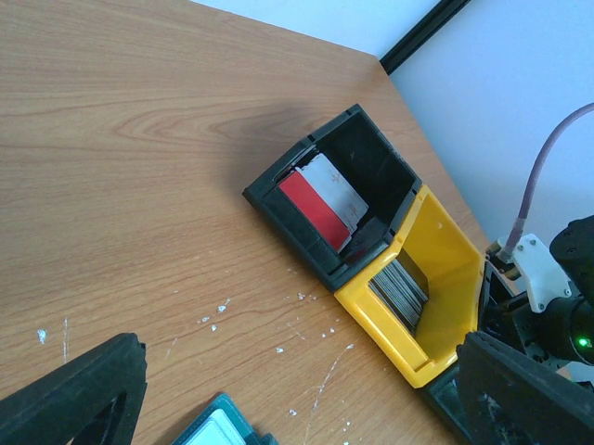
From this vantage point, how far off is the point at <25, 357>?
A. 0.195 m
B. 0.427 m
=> A. 0.195 m
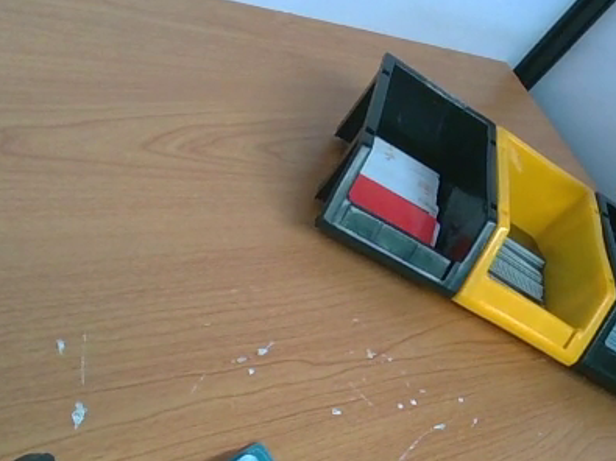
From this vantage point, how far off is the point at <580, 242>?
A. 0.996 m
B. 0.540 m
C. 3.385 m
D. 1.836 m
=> B. 0.540 m
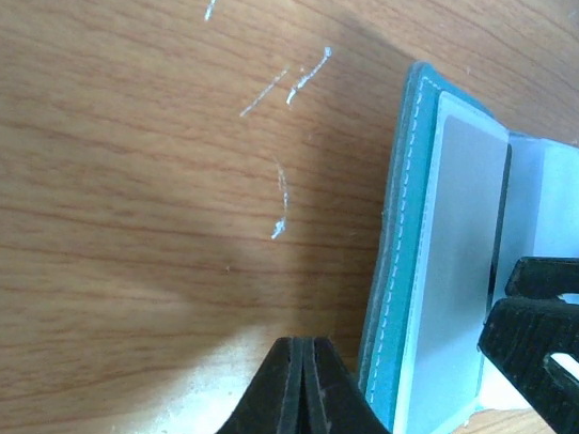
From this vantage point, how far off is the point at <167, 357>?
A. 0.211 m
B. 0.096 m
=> B. 0.096 m
